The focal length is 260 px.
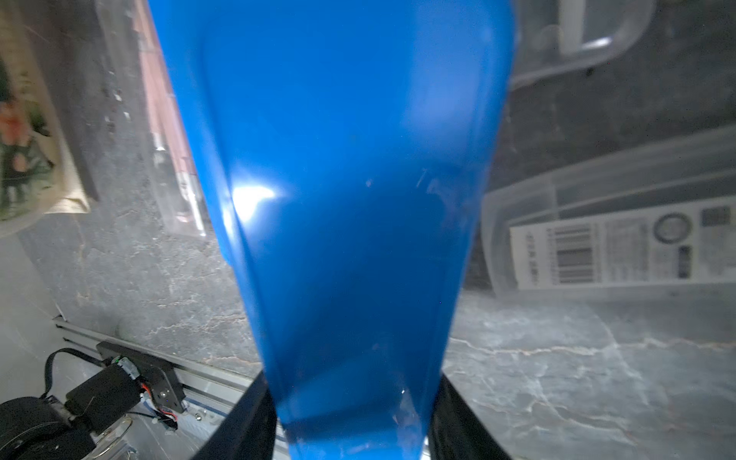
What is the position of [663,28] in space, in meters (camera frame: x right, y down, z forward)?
(0.089, -0.055, 0.075)

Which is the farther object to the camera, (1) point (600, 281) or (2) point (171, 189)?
(2) point (171, 189)

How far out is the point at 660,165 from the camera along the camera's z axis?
0.08 metres

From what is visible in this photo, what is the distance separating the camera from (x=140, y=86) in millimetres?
176

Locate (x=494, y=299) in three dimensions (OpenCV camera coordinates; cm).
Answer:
(6.4, 3.0, 12.2)

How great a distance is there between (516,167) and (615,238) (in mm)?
42

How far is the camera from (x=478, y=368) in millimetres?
137

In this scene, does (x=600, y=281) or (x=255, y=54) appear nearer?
(x=255, y=54)

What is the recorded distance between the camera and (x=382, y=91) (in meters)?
0.04

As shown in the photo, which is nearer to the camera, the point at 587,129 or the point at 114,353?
the point at 587,129

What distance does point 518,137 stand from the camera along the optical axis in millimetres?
98

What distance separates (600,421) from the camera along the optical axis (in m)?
0.12

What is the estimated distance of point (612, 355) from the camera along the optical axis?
108mm

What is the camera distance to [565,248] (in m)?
0.10

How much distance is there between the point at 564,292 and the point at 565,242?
0.02 metres

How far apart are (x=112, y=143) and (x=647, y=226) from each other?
338 millimetres

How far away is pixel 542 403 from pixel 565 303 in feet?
0.18
